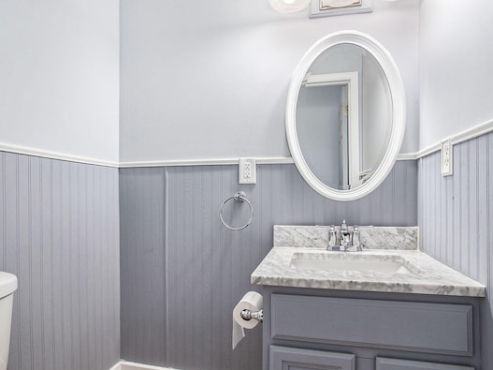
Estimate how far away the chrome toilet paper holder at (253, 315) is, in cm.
121.2
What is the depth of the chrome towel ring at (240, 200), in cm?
163.4
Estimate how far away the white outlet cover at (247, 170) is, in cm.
162.7
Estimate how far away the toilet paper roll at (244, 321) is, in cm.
124.9
